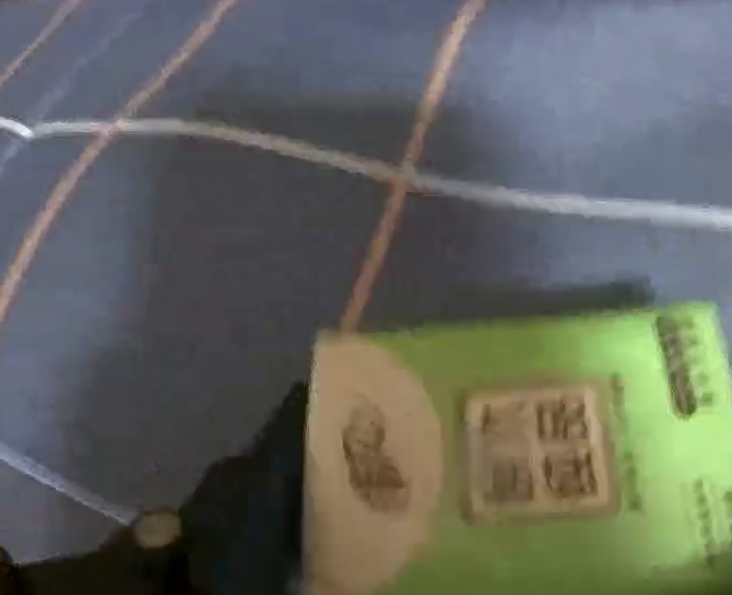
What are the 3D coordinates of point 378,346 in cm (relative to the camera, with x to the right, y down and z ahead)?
(0.2, 0.8, 11.0)

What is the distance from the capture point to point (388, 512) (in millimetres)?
94

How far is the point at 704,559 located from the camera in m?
0.08

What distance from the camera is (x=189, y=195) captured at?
16.5 centimetres

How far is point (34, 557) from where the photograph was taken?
0.412 ft

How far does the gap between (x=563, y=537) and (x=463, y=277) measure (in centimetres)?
6.6

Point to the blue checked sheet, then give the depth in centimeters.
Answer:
(107,265), 15.9 centimeters

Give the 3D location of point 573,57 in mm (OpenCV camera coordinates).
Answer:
(54, -64, 164)

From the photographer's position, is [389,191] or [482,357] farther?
[389,191]

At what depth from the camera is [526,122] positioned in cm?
15.6

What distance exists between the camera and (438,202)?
15.1 cm

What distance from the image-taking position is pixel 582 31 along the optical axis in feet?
0.55

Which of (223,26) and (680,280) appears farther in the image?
(223,26)

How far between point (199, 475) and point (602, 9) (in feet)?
0.53

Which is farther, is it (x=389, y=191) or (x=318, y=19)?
(x=318, y=19)

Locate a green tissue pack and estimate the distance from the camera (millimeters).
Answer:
(533, 473), 92 millimeters

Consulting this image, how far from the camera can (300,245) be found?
151 mm

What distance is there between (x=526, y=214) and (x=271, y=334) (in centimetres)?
6.1
